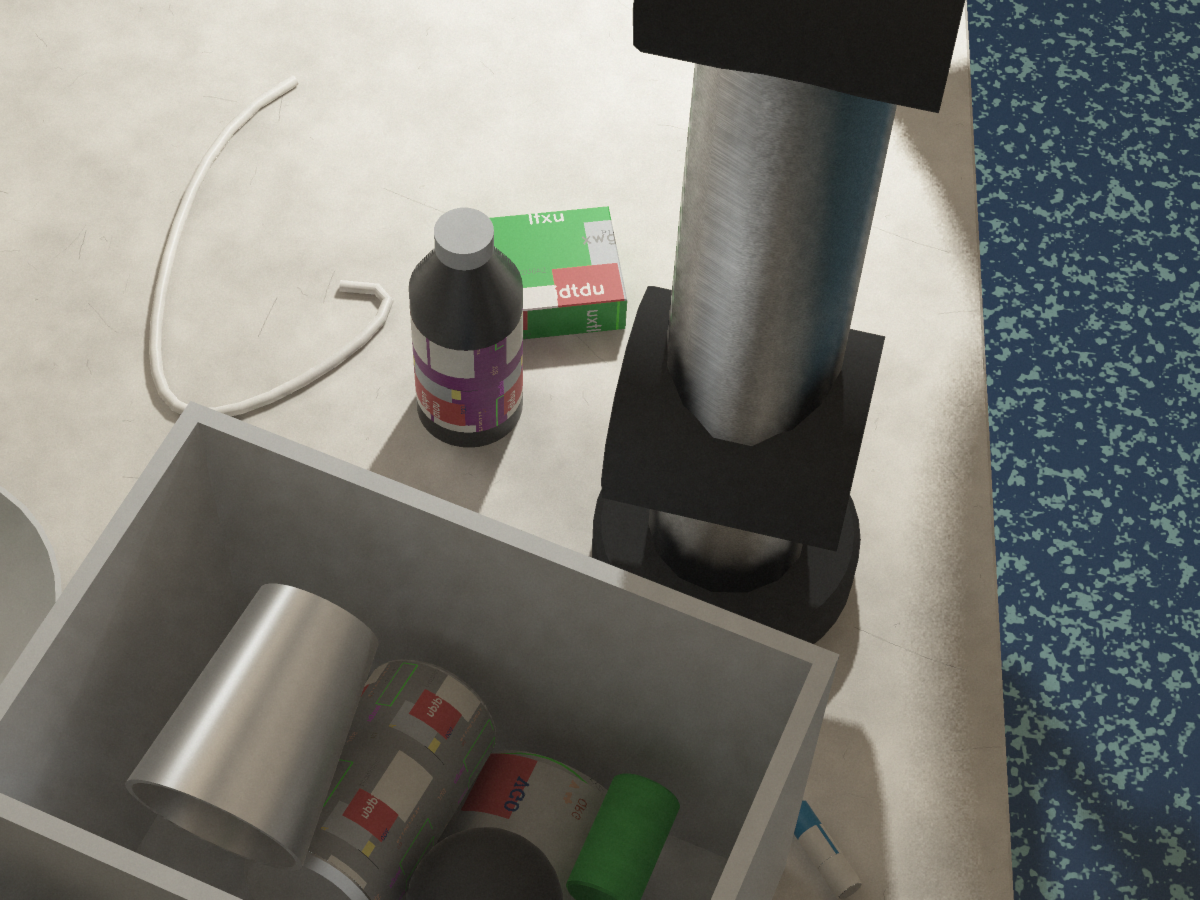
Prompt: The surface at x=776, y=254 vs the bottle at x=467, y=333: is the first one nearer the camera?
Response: yes

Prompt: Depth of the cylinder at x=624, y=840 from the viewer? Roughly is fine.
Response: around 0.96 m

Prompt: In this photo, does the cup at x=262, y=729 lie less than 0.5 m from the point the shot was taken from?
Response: no

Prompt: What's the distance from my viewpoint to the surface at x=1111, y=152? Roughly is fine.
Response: around 2.35 m

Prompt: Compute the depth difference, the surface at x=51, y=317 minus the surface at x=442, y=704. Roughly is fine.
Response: around 0.27 m

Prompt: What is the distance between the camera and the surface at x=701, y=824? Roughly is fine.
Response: around 1.05 m

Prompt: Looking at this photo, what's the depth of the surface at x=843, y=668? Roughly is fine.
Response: around 1.13 m

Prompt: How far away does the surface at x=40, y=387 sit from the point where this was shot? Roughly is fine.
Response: around 1.21 m

